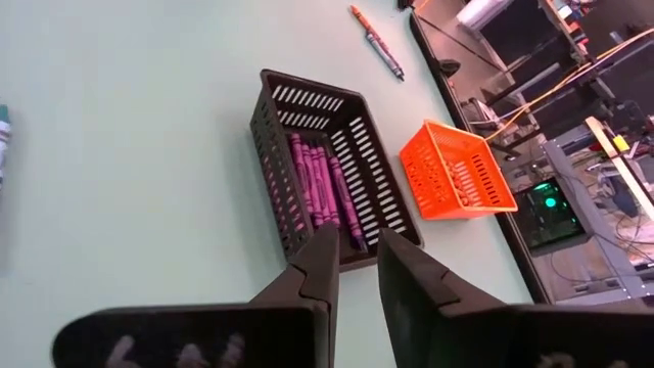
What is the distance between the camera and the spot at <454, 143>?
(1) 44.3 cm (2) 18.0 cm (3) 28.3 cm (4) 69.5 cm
(1)
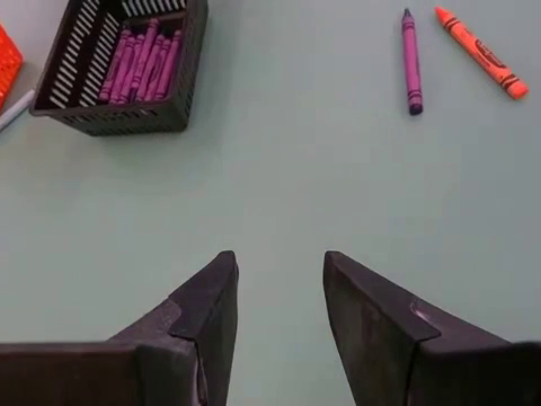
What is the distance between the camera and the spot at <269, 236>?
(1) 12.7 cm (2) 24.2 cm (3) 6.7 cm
(2)
